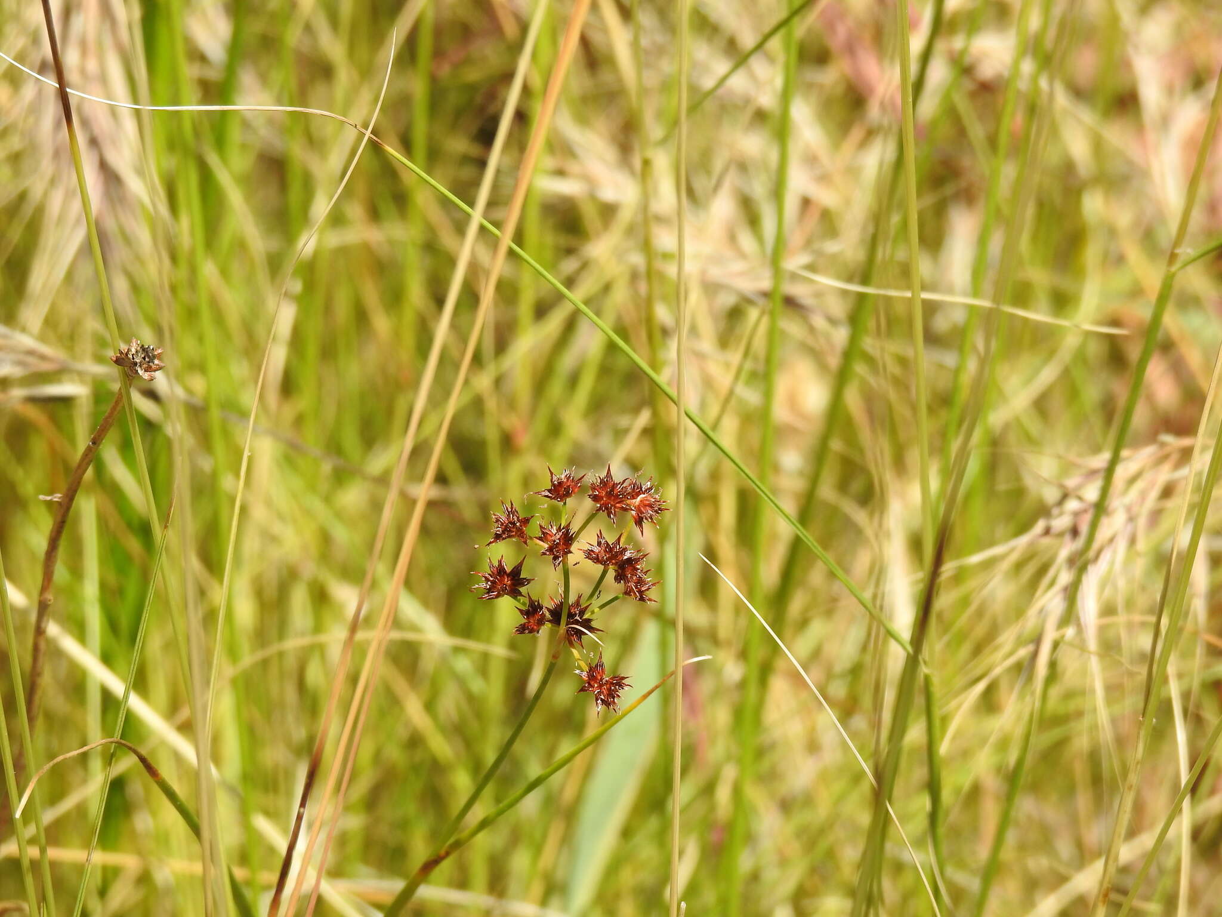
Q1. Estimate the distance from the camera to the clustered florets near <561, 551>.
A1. Looks like 23.6 cm.

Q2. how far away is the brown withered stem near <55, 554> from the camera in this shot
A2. That's 24.0 cm.

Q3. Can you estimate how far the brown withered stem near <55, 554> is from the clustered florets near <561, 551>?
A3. That's roughly 9.0 cm.

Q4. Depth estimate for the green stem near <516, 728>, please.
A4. Approximately 21.4 cm.

